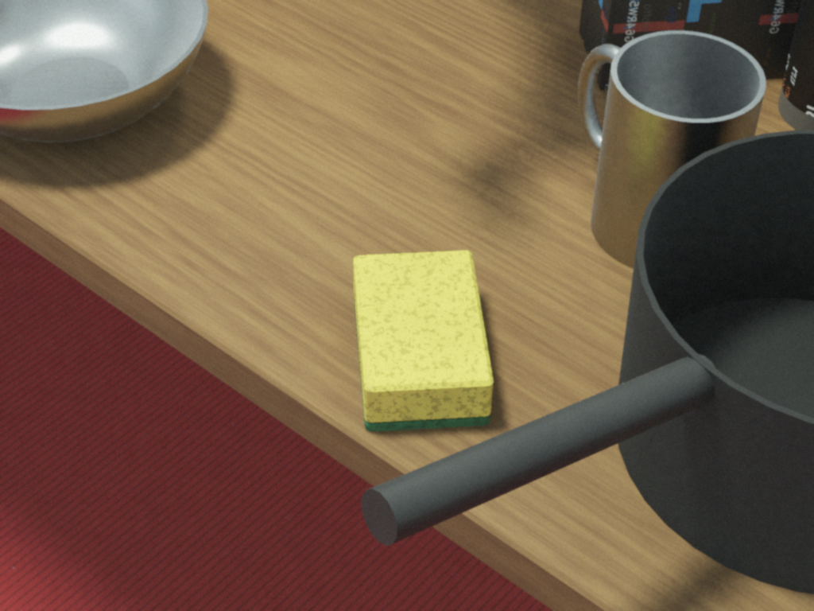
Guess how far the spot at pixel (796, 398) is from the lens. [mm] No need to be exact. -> 774mm
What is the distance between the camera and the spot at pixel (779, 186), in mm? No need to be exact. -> 771mm
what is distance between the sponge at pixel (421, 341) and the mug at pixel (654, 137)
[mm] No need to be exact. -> 161mm
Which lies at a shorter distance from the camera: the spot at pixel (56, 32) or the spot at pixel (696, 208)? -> the spot at pixel (696, 208)
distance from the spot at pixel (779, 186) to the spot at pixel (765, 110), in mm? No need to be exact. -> 192mm
